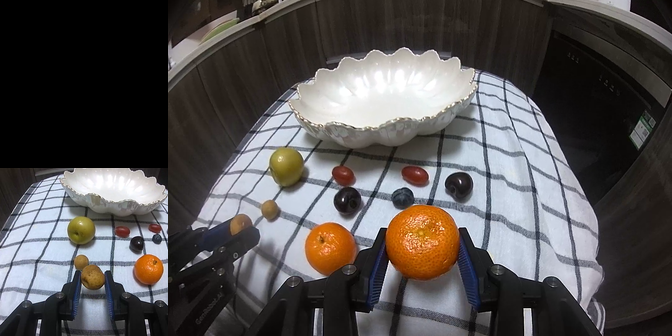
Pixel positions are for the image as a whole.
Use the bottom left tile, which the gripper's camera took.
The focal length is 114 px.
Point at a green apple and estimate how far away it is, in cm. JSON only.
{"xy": [81, 230], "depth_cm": 17.5}
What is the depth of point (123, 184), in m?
0.344
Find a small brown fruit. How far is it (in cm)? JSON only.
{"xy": [92, 276], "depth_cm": 10.2}
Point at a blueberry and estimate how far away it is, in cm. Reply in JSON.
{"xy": [156, 238], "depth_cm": 20.1}
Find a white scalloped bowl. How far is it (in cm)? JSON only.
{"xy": [123, 206], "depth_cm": 18.5}
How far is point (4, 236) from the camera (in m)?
0.210
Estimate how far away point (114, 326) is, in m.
0.120
